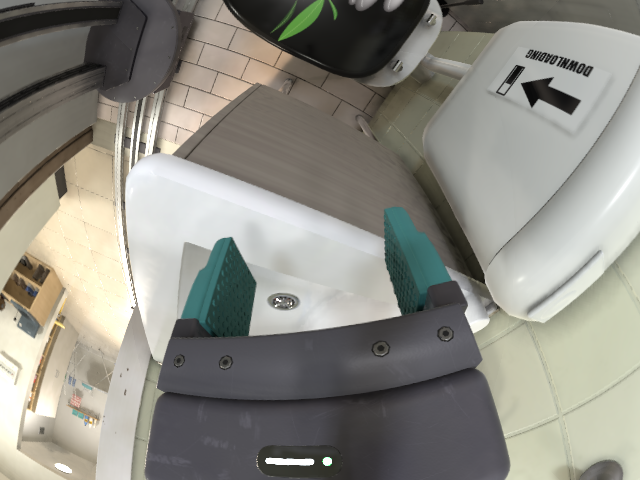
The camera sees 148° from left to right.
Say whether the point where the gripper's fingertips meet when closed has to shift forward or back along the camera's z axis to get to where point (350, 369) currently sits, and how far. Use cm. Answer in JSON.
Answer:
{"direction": "back", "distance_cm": 7.6}

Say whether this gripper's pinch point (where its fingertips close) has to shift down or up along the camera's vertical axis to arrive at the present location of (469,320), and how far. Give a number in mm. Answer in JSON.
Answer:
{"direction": "down", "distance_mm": 94}

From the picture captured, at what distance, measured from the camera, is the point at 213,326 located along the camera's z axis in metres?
0.09

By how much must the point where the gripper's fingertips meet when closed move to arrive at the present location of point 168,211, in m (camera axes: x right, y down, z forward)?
(-0.115, -0.028, 0.037)

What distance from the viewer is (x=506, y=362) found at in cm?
25.1

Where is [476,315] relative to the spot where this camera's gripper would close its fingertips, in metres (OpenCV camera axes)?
(0.197, 0.088, 0.124)

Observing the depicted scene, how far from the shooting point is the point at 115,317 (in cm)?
225.2

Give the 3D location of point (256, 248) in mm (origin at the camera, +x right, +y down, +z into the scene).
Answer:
(-52, 7, 200)

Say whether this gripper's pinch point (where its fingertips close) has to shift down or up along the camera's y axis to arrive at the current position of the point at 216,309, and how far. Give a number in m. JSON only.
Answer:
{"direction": "down", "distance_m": 0.023}

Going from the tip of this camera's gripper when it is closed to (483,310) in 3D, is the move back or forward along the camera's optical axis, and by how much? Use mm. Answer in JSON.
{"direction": "forward", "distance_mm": 127}

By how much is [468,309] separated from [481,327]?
0.129ft

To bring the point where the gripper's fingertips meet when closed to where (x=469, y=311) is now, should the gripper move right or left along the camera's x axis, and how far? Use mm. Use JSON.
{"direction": "right", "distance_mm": 191}

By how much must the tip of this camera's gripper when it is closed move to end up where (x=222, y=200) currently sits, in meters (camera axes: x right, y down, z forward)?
(-0.066, -0.034, 0.036)

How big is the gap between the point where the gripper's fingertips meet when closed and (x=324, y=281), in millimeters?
110

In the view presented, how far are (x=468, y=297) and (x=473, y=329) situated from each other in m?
0.04

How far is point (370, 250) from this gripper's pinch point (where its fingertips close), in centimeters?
9.5

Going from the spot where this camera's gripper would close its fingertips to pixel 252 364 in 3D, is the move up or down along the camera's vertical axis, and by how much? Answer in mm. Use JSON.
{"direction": "down", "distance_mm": 29}

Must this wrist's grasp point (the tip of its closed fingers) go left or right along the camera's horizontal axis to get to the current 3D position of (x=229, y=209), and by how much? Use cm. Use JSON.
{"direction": "left", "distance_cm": 6.2}

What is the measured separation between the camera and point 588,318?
0.535ft

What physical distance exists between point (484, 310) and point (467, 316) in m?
0.03
